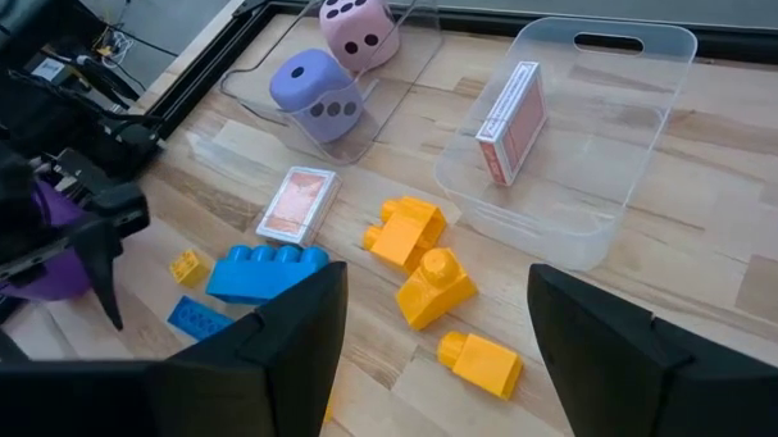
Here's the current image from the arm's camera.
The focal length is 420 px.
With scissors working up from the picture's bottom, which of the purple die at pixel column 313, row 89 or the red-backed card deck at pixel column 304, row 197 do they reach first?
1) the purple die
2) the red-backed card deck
2

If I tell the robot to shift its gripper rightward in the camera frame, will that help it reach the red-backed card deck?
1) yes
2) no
2

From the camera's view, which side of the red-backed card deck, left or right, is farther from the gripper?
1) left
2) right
1

